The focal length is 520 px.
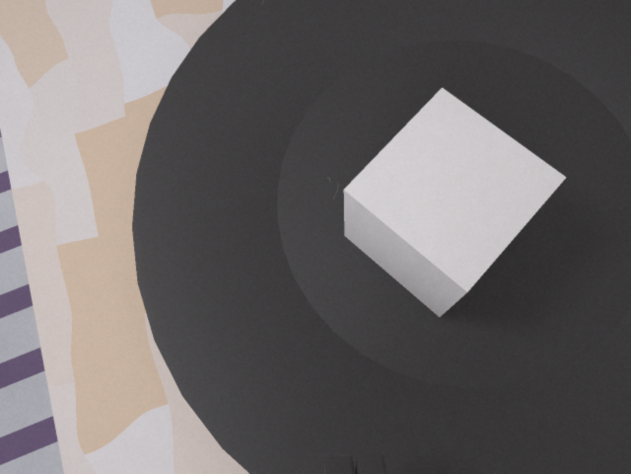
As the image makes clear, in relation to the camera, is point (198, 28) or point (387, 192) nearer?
point (387, 192)

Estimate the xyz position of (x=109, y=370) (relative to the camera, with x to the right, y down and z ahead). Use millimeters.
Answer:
(-70, 46, 179)

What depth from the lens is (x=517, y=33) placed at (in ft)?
0.66

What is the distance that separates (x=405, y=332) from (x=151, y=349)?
0.285ft

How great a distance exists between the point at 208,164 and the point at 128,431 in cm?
9.4

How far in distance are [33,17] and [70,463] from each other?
18.2 cm

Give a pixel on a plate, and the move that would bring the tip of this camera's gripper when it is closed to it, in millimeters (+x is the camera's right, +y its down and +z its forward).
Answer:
(323, 311), offset (-6, -31, 50)

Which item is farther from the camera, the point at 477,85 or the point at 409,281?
the point at 477,85

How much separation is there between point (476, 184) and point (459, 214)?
0.01m

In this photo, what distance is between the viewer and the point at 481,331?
0.564ft

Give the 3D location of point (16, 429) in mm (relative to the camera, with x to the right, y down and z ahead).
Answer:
(-100, 64, 176)

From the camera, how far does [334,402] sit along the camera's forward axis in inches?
6.39

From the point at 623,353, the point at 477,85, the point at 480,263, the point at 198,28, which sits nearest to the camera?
the point at 480,263

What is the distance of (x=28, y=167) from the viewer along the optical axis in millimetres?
204

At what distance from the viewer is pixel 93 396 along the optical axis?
177 mm

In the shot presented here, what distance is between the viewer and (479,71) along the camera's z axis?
0.20m

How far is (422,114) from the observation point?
149 millimetres

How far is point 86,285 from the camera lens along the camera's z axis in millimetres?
189

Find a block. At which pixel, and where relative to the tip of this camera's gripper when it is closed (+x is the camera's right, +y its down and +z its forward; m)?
(445,200), offset (0.026, -0.065, 0.014)
